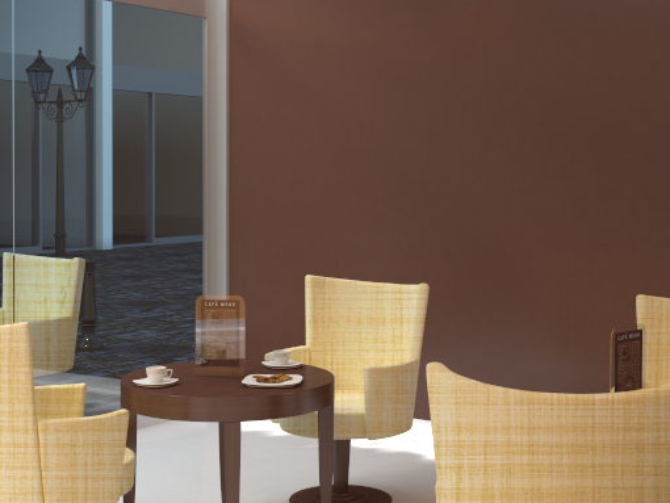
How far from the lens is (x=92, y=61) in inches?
257

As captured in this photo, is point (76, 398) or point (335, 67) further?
point (335, 67)

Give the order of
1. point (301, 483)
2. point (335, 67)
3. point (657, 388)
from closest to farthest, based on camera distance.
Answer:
point (657, 388), point (301, 483), point (335, 67)

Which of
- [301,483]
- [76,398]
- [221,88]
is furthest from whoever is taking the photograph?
[221,88]

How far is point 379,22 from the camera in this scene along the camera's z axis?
677cm

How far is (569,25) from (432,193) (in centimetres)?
123

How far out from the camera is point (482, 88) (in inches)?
252

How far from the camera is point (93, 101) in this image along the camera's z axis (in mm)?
6562

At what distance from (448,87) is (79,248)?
2253 millimetres

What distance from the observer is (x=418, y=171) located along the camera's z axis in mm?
6670

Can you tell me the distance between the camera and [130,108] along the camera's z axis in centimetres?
681

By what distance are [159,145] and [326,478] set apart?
285 cm

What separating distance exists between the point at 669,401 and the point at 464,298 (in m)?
3.68

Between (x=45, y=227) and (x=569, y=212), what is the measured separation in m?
2.80

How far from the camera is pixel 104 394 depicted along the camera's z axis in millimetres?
6743

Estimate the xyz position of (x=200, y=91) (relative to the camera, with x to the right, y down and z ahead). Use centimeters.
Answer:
(-85, -101, 732)

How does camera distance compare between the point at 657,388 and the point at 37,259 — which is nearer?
the point at 657,388

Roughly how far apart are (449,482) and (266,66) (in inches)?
180

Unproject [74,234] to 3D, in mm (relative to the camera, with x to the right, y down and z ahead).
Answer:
(-1441, -97, 6486)

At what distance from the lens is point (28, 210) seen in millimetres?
6206

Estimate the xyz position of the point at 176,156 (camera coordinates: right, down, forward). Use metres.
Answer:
(-0.97, -0.58, 7.16)

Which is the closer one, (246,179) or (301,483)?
(301,483)

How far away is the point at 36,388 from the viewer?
15.3 feet
